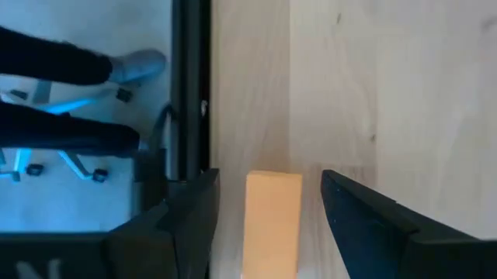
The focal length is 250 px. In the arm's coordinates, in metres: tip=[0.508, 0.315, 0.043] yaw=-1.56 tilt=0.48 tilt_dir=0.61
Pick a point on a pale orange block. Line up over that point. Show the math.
Pale orange block: pixel (273, 189)
Going straight down, the gripper lands at: (282, 175)
Error right in the picture ≈ -0.005 m
Error up in the picture ≈ -0.008 m
Picture right, in the arm's axes = (cos(yaw), sin(yaw)) = (cos(-1.56), sin(-1.56)) = (0.011, -1.000)
Picture up, in the arm's axes = (-sin(yaw), cos(yaw)) = (1.000, 0.011)
Move = error right · picture right + error up · picture up = -0.005 · (0.011, -1.000) + (-0.008) · (1.000, 0.011) = (-0.008, 0.005) m
Target = tip + move = (0.508, 0.315) + (-0.008, 0.005) = (0.500, 0.320) m
Distance to move = √((-0.008)² + 0.005²) = 0.009 m
Lined up before moving (within 0.02 m)? 0.009 < 0.02, so yes
